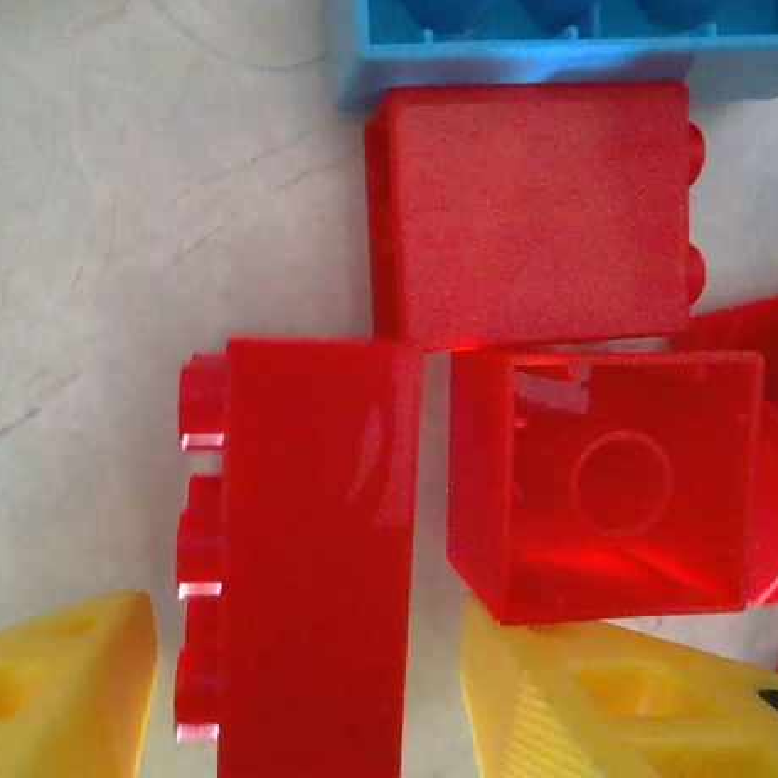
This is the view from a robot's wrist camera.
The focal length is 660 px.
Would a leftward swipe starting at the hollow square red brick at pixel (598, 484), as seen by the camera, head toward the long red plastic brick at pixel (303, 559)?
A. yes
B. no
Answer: A.
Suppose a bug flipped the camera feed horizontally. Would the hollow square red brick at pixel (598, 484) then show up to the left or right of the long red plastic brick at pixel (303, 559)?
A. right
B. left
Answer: B.
